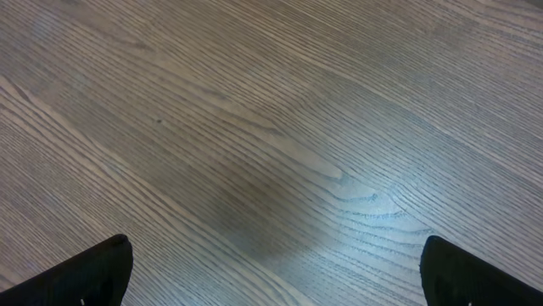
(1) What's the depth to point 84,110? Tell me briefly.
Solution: Roughly 309 mm.
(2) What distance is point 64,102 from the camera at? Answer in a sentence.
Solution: It's about 313 mm away.
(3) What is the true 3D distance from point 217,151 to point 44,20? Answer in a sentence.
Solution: It's about 269 mm.
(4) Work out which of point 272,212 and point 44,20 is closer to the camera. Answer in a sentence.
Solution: It looks like point 272,212 is nearer.
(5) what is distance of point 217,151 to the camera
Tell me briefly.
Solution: Depth: 291 mm.
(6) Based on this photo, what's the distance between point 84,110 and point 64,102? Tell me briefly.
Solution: 28 mm
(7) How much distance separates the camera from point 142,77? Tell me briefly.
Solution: 308 mm.
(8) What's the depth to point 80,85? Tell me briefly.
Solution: About 313 mm.
